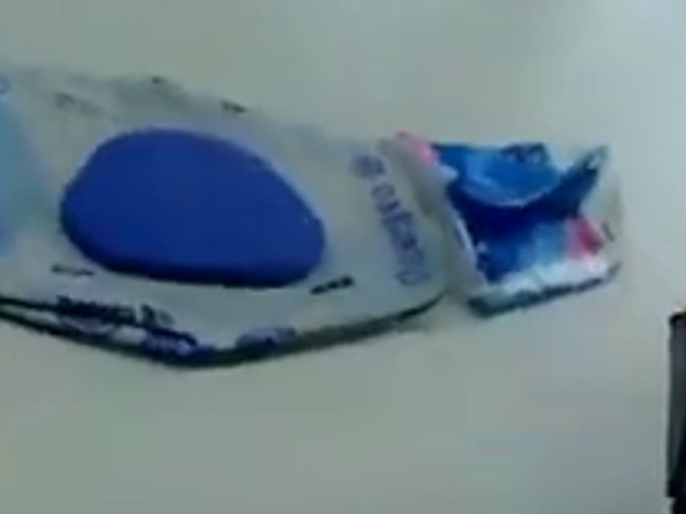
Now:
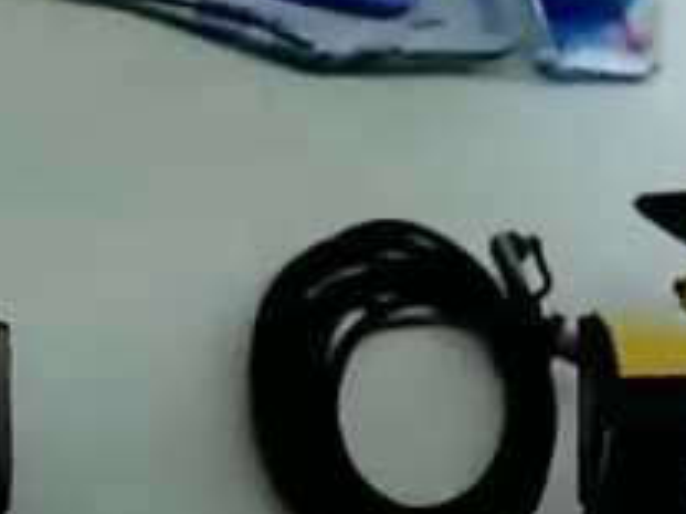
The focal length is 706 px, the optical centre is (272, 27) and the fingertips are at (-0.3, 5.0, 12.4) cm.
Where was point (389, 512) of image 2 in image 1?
out of view
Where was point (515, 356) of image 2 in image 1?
out of view
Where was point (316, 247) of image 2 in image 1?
out of view
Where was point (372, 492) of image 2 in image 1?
out of view
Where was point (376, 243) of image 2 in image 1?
out of view
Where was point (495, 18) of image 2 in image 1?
[415, 263]
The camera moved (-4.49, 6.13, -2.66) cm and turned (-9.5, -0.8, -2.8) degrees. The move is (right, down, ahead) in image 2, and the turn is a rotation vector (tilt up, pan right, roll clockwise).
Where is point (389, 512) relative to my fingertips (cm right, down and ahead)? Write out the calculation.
Same point in image 1: out of view, so can't triangulate
Estimated depth: about 15.2 cm
Right of the camera: about 3.1 cm
Down from the camera: about 12.8 cm
From the fingertips = (right, down, depth) - fingertips = (3.1, 12.8, 15.2) - (-0.3, 5.0, 12.4) = (3.4, 7.8, 2.8) cm
Between the fingers? no
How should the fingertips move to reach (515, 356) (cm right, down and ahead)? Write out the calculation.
Same point in image 1: out of view, so can't triangulate
Estimated depth: about 20.4 cm
Right of the camera: about 8.0 cm
Down from the camera: about 10.8 cm
From the fingertips = (right, down, depth) - fingertips = (8.0, 10.8, 20.4) - (-0.3, 5.0, 12.4) = (8.3, 5.8, 8.0) cm
Between the fingers? no
